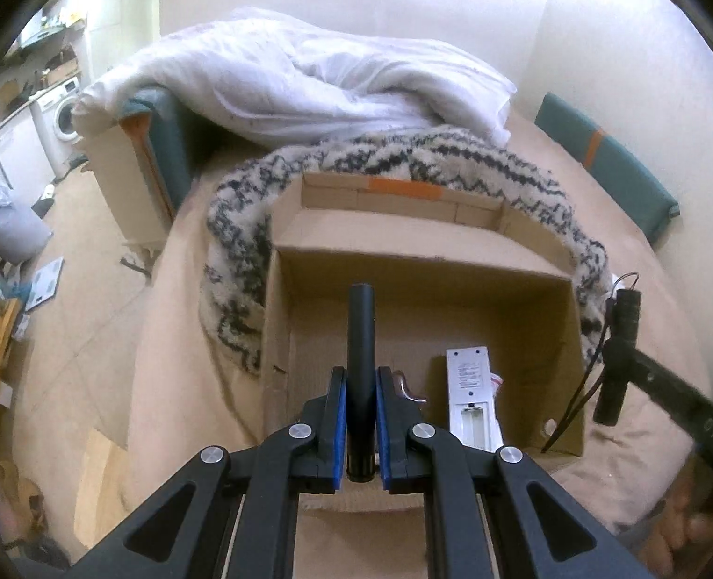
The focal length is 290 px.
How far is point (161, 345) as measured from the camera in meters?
0.28

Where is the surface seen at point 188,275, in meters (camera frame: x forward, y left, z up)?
(0.347, 0.229, 0.020)

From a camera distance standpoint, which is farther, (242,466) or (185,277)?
(185,277)

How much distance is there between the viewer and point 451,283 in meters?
0.26

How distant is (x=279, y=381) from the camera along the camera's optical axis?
0.23 meters

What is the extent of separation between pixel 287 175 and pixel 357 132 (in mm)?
200

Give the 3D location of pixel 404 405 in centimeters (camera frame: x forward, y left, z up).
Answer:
(9.0, -1.6, -3.9)

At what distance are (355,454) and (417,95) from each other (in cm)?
71.1

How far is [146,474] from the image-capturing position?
0.20 meters

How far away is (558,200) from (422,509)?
51.3 centimetres

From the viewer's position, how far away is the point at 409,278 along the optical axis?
251 millimetres

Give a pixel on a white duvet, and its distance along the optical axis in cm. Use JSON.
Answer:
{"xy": [317, 84], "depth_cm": 47.1}

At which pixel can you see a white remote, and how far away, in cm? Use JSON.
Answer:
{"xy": [471, 392], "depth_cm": 25.2}

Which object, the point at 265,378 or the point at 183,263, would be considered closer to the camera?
the point at 265,378

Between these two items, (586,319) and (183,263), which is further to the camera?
(183,263)

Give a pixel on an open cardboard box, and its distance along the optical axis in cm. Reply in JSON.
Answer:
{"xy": [410, 261], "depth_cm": 22.2}

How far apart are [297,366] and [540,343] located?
0.27m

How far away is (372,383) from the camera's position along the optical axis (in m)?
0.11

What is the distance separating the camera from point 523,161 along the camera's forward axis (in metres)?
0.44

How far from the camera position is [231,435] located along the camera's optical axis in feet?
0.79

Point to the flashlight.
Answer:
(628, 308)

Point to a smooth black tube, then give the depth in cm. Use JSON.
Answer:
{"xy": [361, 327], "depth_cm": 11.3}
